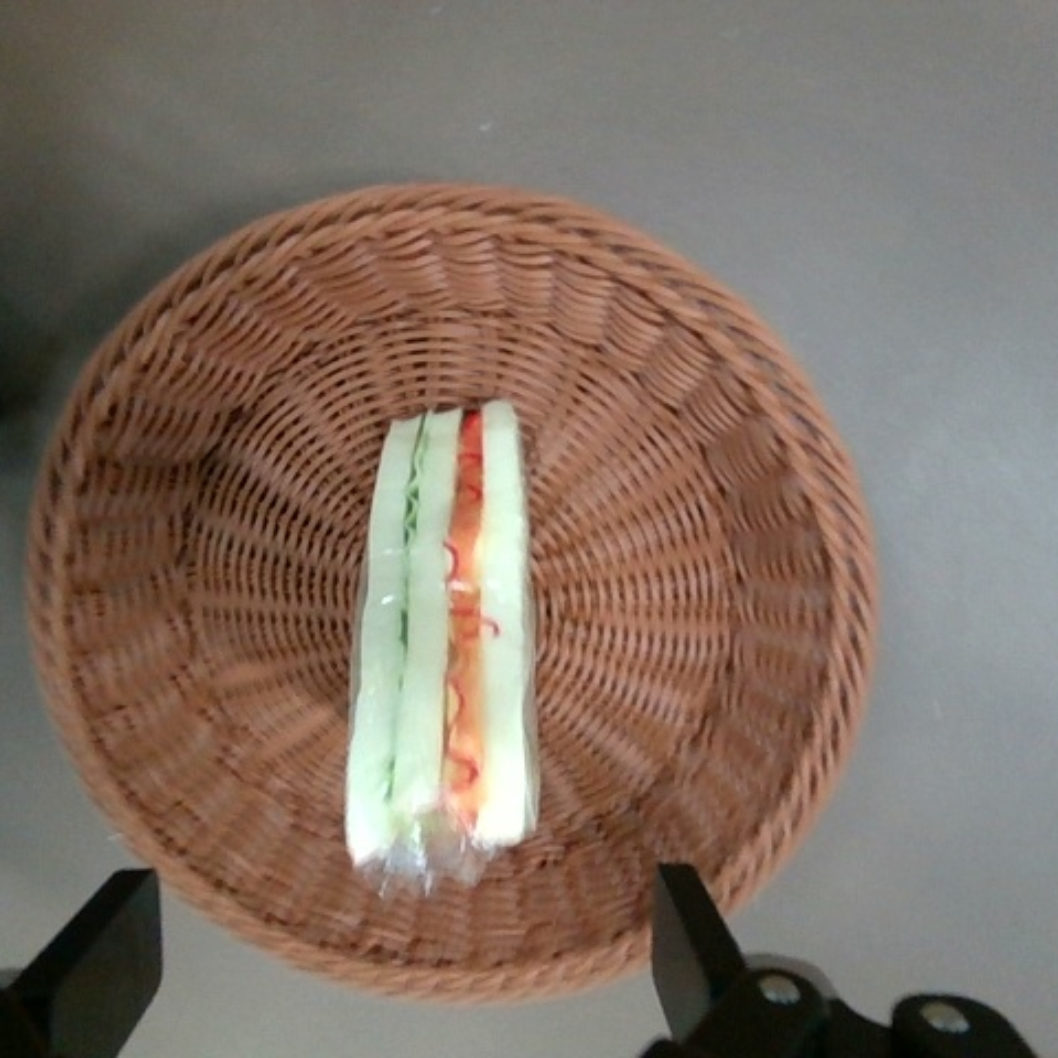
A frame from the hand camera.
Toward the basket seen at (699, 397), the sandwich must move in the image in this vertical direction: up.
The direction the basket seen at (699, 397) must move sideways to be horizontally centred in the image is left.
To reach the sandwich, the basket seen at (699, 397) would have to move horizontally in the image, toward the left.
